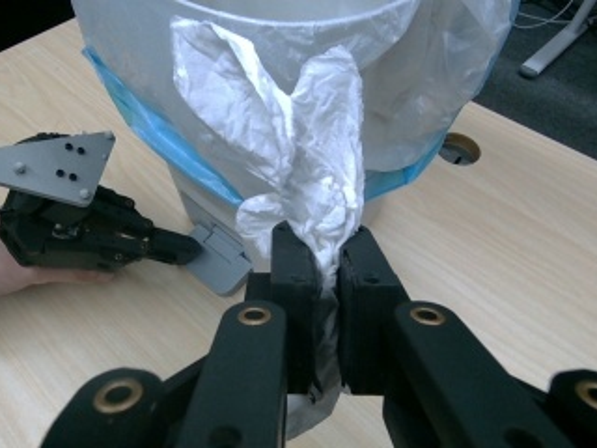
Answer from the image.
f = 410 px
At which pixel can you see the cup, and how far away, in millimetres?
This photo doesn't show any cup.

Checking: how far is the surface at column 127, row 200 from the surface at column 79, row 312, in millimetres? No need to be exact.
approx 105 mm

Guess how far the surface at column 144, row 310 is from the lens. Use millimetres. No need to be exact.
It's roughly 334 mm from the lens.

Locate a crumpled white tissue and estimate the distance from the camera (millimetres).
column 299, row 140, 99 mm

